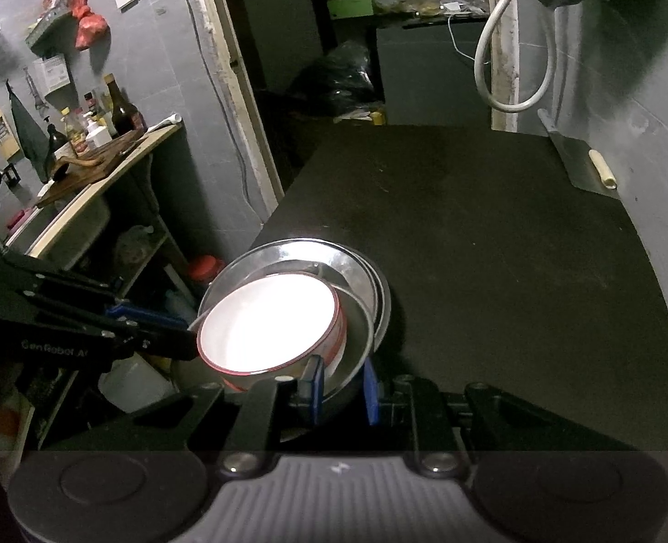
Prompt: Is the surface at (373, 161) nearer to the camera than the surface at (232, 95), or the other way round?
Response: The surface at (373, 161), I think.

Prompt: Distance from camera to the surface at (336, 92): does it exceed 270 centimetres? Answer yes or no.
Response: no

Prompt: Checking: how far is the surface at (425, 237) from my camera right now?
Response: 36.5 centimetres or so.

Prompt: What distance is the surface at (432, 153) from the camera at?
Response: I'd say 49.3 centimetres.

